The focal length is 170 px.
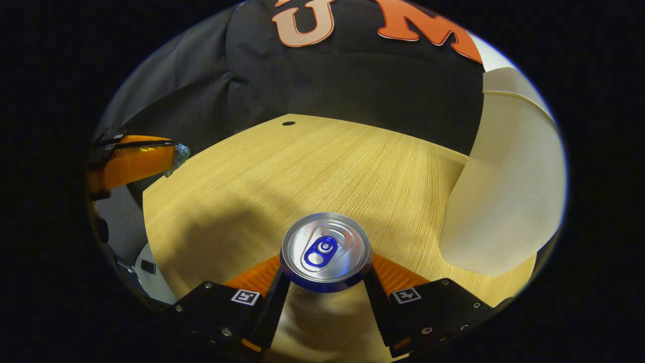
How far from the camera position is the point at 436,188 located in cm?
27.4

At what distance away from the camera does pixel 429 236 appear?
0.19m

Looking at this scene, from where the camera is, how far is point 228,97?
0.52m

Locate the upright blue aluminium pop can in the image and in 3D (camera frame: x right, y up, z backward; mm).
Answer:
[325,251], at (2, -50, -102)

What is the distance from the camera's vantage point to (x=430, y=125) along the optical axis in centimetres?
40.7

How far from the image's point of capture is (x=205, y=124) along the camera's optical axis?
1.965ft

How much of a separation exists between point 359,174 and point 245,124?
2.041 ft

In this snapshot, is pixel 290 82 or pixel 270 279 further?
pixel 290 82

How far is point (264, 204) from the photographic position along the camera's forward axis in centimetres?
25.8

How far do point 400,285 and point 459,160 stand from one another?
497 mm

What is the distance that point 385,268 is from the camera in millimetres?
106

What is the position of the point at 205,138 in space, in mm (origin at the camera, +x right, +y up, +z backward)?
(-630, 290, -657)

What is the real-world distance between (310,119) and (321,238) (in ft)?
2.04

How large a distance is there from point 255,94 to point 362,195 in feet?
2.08

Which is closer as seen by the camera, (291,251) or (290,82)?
(291,251)

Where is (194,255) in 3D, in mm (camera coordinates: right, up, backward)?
(-202, -123, -169)

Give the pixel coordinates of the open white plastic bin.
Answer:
(509,201)

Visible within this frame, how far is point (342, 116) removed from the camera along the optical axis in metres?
0.59

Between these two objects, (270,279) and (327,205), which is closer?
(270,279)
